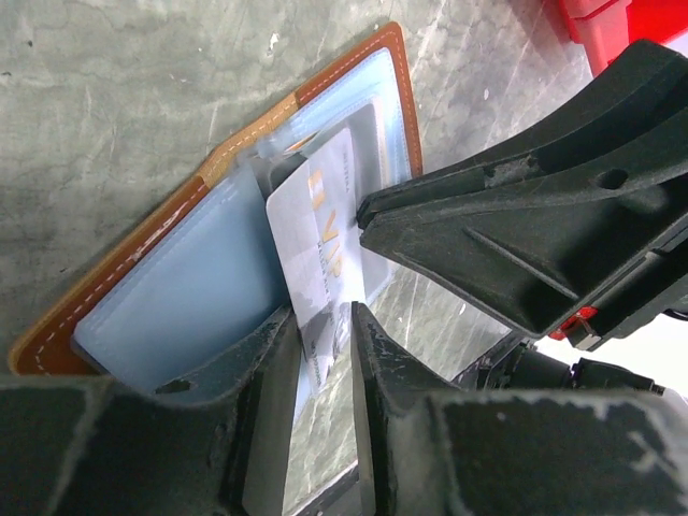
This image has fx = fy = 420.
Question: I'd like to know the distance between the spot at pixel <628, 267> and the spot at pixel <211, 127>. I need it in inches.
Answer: 5.6 in.

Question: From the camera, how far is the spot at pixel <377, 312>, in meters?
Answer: 0.222 m.

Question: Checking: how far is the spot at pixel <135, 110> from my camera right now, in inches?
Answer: 3.9 in.

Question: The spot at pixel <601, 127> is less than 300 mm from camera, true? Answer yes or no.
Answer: Yes.

